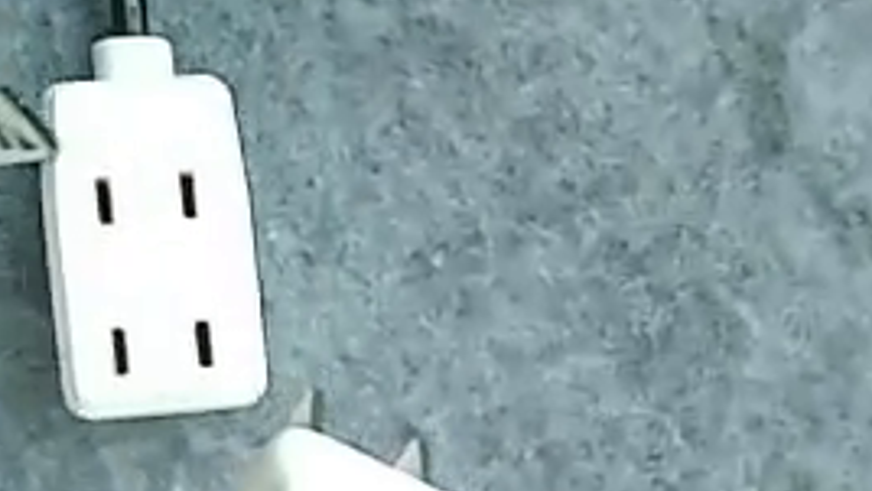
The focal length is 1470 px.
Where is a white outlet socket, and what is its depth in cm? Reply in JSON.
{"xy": [154, 265], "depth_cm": 22.4}
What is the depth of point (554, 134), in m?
0.26
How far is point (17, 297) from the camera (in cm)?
24.5
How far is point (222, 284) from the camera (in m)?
0.23
